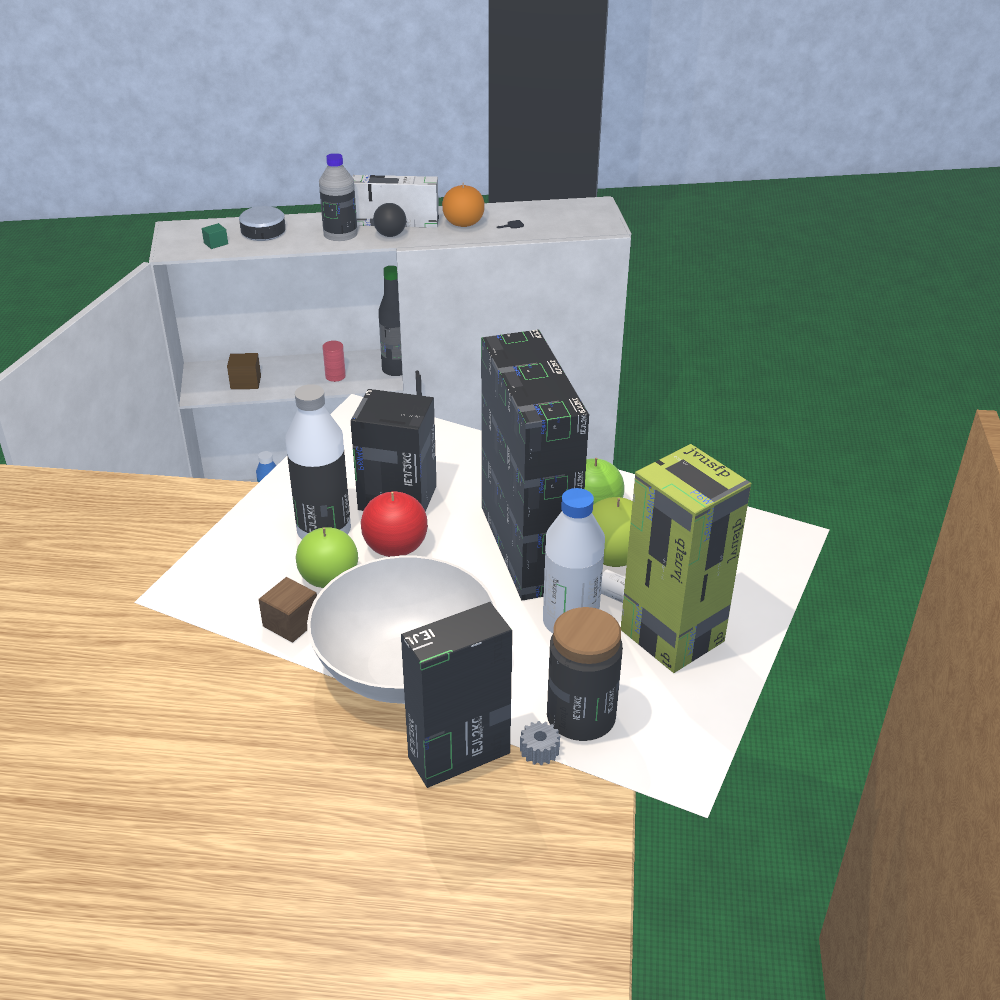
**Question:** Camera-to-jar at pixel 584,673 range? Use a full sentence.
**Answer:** By my estimate, the jar at pixel 584,673 is 1.07 m from the camera.

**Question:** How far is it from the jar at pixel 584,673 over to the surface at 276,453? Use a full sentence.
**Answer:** distance from the jar at pixel 584,673 to the surface at 276,453 is roughly 1.81 m

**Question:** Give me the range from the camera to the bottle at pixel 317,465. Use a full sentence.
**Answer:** The range from the camera to the bottle at pixel 317,465 is 1.28 m.

